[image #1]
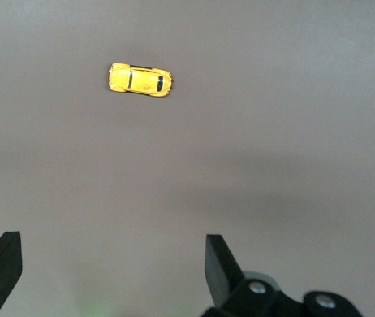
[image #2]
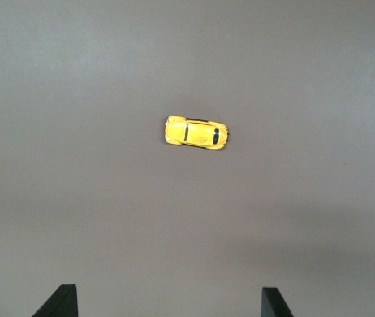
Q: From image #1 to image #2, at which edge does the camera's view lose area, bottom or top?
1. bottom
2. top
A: 1
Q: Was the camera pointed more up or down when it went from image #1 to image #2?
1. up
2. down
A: 1
